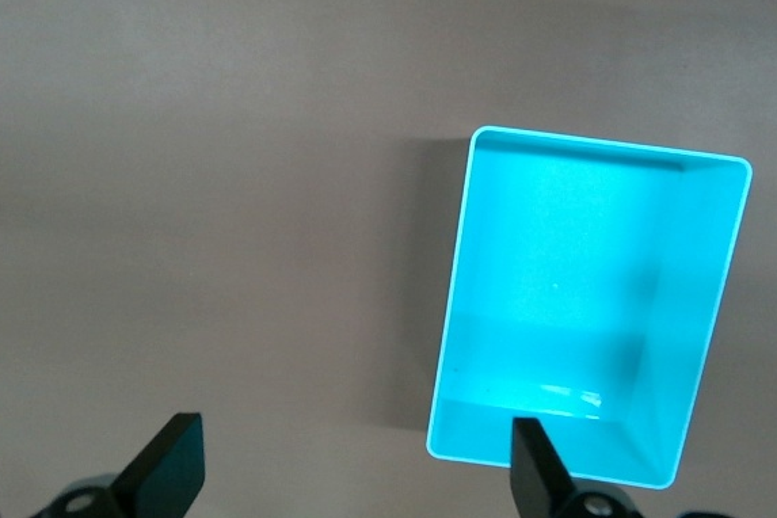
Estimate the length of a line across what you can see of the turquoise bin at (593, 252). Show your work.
True size ≈ 23.9 cm
Edges: (450, 287), (712, 325)
Size in the image = √((712 − 450)² + (325 − 287)²) = 265 px
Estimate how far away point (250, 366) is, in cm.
58.5
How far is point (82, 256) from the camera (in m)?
0.57
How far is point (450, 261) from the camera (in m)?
0.55
